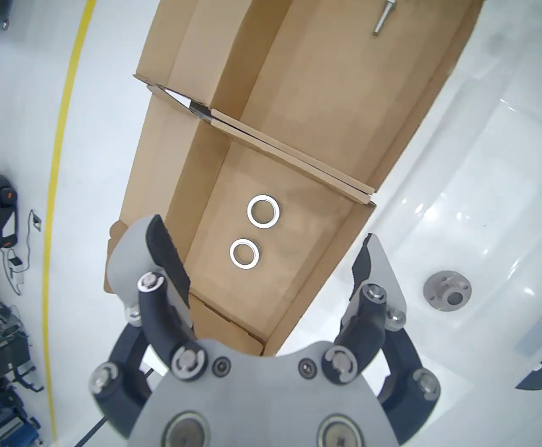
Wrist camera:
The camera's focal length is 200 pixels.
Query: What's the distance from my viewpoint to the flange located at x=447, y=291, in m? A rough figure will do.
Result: 0.24
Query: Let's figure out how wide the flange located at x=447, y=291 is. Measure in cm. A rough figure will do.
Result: 5
